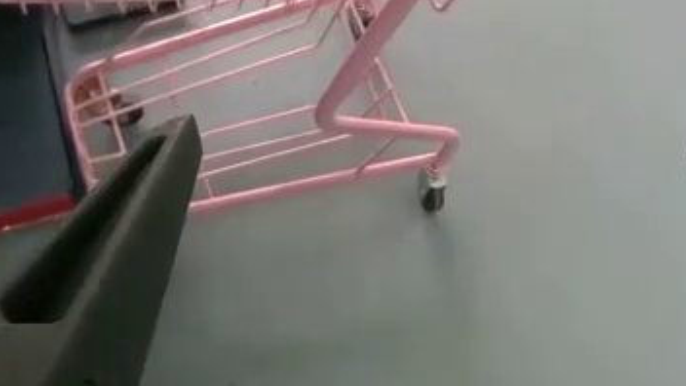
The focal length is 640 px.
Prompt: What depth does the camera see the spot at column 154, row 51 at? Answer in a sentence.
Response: Measured from the camera, the spot at column 154, row 51 is 113.0 centimetres away.

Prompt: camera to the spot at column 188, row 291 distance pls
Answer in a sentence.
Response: The spot at column 188, row 291 is at a depth of 107.3 centimetres.

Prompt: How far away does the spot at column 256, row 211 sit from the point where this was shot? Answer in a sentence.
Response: The distance between the camera and the spot at column 256, row 211 comes out to 114.2 centimetres.

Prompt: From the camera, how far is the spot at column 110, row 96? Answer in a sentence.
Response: From where the picture was taken, the spot at column 110, row 96 is about 106.9 centimetres away.

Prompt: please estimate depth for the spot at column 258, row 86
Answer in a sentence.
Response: Measured from the camera, the spot at column 258, row 86 is 122.6 centimetres away.

